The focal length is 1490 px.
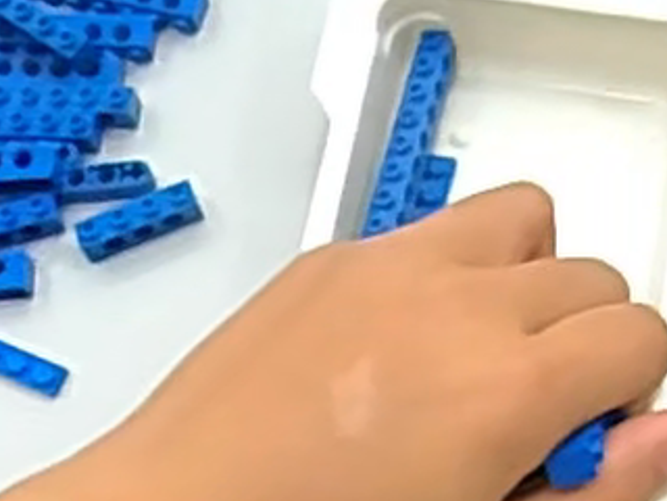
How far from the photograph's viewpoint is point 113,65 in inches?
16.02

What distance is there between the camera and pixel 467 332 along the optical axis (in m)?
0.298

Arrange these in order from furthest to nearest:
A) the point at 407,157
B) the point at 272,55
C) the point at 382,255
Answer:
the point at 272,55 → the point at 407,157 → the point at 382,255

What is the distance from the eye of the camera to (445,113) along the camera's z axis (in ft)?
1.285

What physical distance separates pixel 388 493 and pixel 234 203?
0.120 meters

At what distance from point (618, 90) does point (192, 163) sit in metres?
0.114

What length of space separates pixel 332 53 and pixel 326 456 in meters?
0.119

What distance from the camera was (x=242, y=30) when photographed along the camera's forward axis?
16.33 inches

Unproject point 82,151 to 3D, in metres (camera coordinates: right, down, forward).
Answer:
(-0.066, -0.026, 0.398)

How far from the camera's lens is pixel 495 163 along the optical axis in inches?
15.24

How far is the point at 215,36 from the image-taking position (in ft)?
1.359

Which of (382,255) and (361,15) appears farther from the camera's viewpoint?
(361,15)

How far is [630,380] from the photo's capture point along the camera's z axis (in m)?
0.311

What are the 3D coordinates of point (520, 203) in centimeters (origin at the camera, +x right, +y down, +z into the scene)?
(4.2, -1.1, 33.6)

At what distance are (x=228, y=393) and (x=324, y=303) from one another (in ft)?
0.086

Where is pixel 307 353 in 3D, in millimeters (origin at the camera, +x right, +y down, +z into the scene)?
(-5, 21, 298)

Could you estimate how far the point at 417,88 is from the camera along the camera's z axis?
38.1cm

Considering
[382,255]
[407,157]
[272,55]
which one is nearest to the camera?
[382,255]

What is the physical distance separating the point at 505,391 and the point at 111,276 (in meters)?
0.132

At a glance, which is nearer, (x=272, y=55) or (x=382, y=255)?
(x=382, y=255)

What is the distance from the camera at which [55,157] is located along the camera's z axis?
394 millimetres

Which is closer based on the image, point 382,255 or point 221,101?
point 382,255

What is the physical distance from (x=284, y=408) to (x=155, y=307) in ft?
0.321
